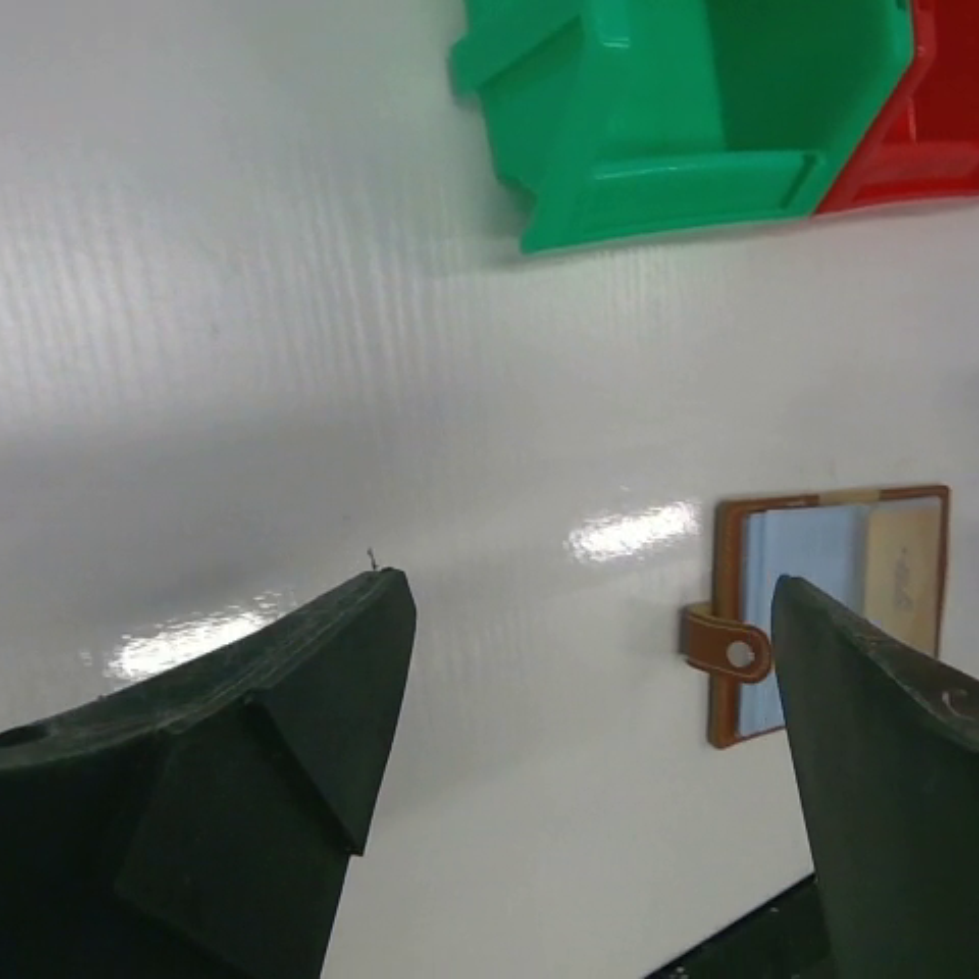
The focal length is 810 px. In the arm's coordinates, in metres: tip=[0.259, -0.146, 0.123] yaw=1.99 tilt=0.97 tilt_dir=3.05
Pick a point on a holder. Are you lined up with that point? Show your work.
Holder: at (729, 647)
Spot straight below the gripper: (372, 517)
Offset right in the image ≈ 0.123 m
Offset up in the image ≈ -0.054 m
Image right, in the arm's axes = (cos(yaw), sin(yaw)) = (cos(1.99), sin(1.99)) = (-0.407, 0.913)
Image up, in the arm's axes = (-sin(yaw), cos(yaw)) = (-0.913, -0.407)
Move = offset right × image right + offset up × image up = 0.123 × (-0.407, 0.913) + (-0.054) × (-0.913, -0.407) = (-0.001, 0.134) m
Target = tip + move = (0.259, -0.146) + (-0.001, 0.134) = (0.258, -0.012) m
Length of the move = √((-0.001)² + 0.134²) = 0.134 m
Lined up (within 0.02 m)? 0.134 ≥ 0.02, so no
